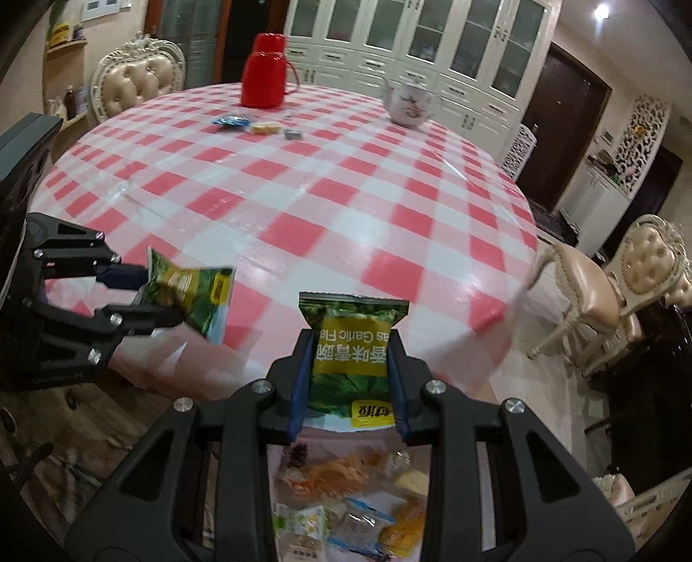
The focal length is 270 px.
the red thermos jug at pixel (263, 74) → the yellow packet at pixel (263, 127) length: 27.1 cm
the blue packet at pixel (230, 121) range from camera: 44.6 cm
distance between the blue packet at pixel (230, 121) and the white floral teapot at pixel (409, 103): 50.2 cm
the white floral teapot at pixel (409, 103) depth value: 65.5 cm
depth reading for the point at (258, 83): 56.7 cm
